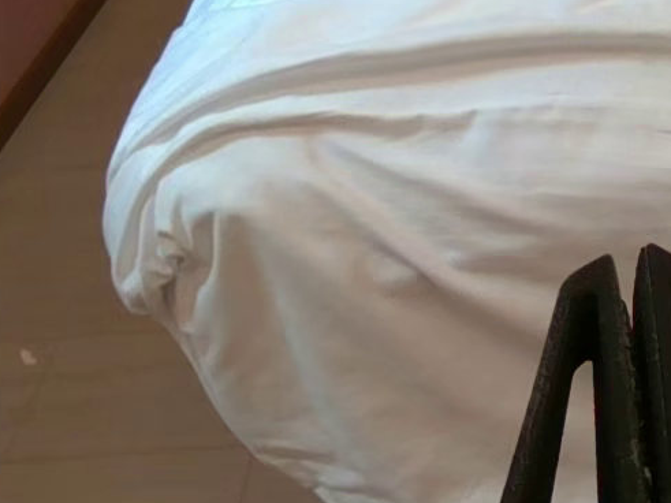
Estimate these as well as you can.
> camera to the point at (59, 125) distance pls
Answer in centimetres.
169 centimetres
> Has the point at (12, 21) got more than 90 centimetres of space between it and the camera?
yes
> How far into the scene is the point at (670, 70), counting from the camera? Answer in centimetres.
41 centimetres
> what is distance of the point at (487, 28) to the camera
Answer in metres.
0.45 metres
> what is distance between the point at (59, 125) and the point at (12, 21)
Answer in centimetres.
23 centimetres
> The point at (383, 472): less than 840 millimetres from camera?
yes
